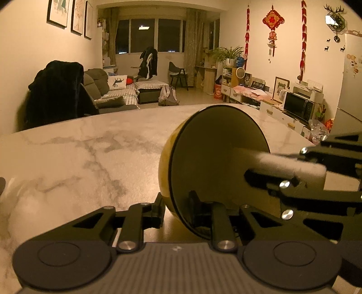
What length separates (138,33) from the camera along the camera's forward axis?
11.207 ft

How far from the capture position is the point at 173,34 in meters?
3.728

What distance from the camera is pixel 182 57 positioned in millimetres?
4116

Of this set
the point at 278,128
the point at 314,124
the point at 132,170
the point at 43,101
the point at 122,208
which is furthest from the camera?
the point at 314,124

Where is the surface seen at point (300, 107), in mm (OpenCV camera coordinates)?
(1520, -616, 1604)

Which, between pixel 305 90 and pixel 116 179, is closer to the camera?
pixel 116 179

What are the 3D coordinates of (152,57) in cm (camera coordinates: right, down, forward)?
(-52.9, -220.8, 323.6)

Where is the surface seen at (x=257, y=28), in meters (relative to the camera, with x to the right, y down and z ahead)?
(1.501, -2.395, 2.175)

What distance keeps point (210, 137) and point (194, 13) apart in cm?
518.2

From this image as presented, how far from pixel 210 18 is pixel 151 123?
4.897 meters

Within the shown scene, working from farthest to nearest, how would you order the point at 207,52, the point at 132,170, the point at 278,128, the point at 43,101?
the point at 207,52, the point at 43,101, the point at 278,128, the point at 132,170

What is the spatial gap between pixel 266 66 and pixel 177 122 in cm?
289.3

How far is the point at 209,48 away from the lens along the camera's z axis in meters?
3.931

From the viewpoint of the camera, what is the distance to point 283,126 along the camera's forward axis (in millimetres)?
437

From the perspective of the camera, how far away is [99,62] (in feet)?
9.298

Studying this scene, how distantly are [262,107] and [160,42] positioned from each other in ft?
10.658

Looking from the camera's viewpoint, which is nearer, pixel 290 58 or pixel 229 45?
pixel 290 58

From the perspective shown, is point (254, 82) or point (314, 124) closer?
point (314, 124)

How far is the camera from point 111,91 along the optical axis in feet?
7.861

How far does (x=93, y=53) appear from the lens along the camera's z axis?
94.09 inches

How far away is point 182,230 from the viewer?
0.566ft

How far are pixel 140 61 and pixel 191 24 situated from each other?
70.83 inches

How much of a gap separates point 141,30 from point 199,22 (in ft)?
5.395
